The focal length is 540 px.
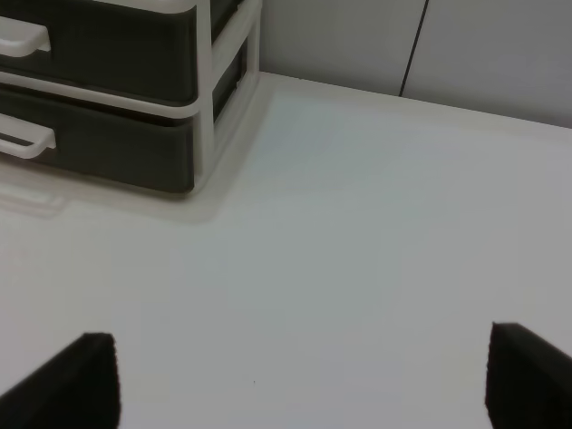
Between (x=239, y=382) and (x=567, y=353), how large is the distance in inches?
12.28

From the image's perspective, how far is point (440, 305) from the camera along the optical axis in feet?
1.458

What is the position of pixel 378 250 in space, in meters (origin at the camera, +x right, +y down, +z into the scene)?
(0.081, 0.032, 0.481)

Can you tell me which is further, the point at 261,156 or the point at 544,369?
the point at 261,156

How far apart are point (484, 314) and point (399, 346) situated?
0.081 m

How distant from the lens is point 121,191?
1.661 ft

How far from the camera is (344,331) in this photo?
1.379 feet

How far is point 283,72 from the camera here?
68.5 cm

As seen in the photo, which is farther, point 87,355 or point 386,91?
point 386,91

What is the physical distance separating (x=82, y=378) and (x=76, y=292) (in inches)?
13.56

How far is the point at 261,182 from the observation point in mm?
530

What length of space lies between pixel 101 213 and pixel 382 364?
27.2 centimetres

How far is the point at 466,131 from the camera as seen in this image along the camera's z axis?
0.609 meters

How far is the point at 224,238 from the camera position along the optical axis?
1.567 ft

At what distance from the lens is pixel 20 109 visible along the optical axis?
458mm

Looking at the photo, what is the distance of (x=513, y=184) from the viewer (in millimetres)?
553

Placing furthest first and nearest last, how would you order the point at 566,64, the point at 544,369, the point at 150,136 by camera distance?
the point at 566,64, the point at 150,136, the point at 544,369

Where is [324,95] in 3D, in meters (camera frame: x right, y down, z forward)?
(0.044, -0.138, 0.638)

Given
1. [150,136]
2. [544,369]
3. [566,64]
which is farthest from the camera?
[566,64]

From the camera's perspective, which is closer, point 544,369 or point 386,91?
point 544,369

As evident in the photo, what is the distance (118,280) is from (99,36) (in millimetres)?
186

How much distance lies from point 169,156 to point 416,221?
23.1cm

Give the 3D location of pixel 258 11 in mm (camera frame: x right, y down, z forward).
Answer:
(-30, -222, 603)
